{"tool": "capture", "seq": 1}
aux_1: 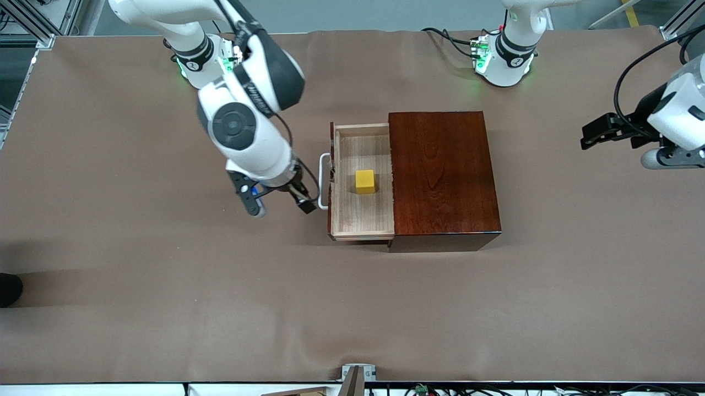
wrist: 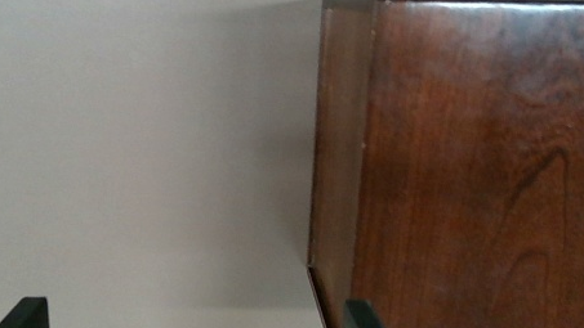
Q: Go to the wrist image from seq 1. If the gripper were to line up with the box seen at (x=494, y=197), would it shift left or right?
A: right
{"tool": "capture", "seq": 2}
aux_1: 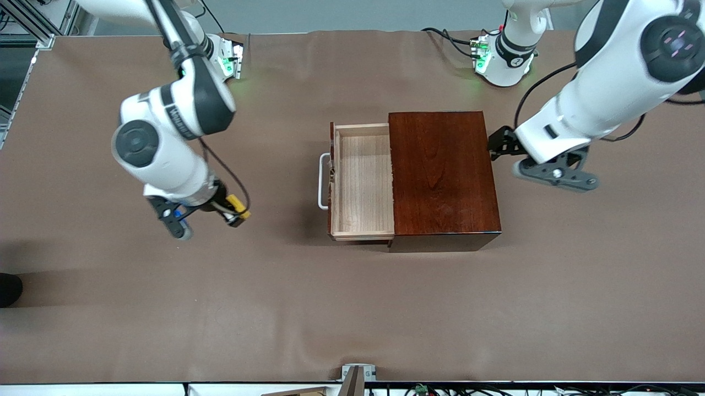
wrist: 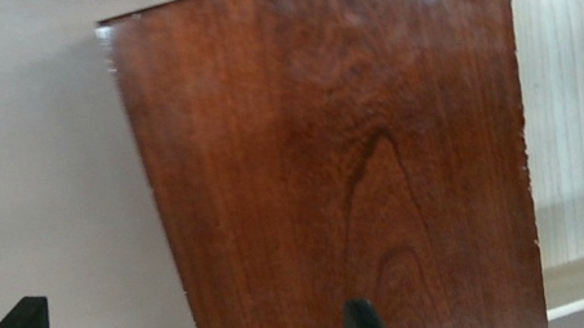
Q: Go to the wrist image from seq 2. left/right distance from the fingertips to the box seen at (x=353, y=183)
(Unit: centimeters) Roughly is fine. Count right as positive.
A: +10
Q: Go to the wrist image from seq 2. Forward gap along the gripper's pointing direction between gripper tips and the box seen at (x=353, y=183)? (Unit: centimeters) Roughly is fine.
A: 18
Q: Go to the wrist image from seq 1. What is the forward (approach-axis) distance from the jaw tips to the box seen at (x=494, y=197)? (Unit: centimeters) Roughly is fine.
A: 24
